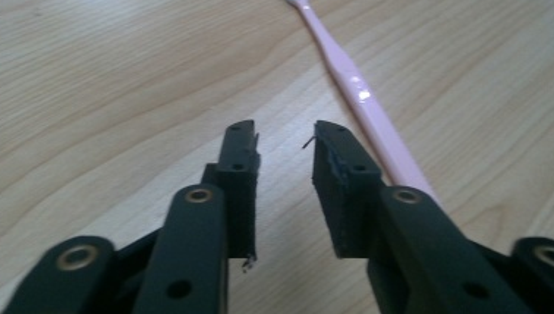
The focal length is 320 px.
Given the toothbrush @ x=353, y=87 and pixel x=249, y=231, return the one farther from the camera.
The toothbrush @ x=353, y=87 is the farther one.
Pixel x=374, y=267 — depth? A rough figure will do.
Around 8cm.
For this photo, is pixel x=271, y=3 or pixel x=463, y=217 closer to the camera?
Pixel x=463, y=217 is nearer.
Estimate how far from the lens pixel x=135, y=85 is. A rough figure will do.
It's 15cm away.
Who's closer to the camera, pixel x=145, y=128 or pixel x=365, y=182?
Pixel x=365, y=182 is nearer the lens.
